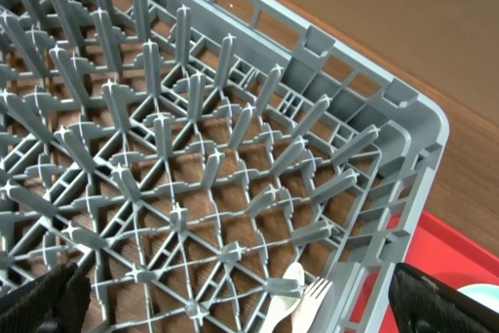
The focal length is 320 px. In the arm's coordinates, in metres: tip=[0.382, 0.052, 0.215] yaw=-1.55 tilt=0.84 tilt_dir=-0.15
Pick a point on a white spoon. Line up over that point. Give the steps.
White spoon: pixel (289, 273)
Going straight down, the gripper lands at: (193, 288)
Error right in the picture ≈ 0.089 m
Error up in the picture ≈ 0.013 m
Picture right, in the arm's axes = (cos(yaw), sin(yaw)) = (cos(-1.55), sin(-1.55)) = (0.021, -1.000)
Picture up, in the arm's axes = (-sin(yaw), cos(yaw)) = (1.000, 0.021)
Move = error right × picture right + error up × picture up = 0.089 × (0.021, -1.000) + 0.013 × (1.000, 0.021) = (0.015, -0.089) m
Target = tip + move = (0.382, 0.052) + (0.015, -0.089) = (0.397, -0.037) m
Distance to move = √(0.015² + (-0.089)²) = 0.090 m
Lined up before moving (within 0.02 m)? 0.090 ≥ 0.02, so no
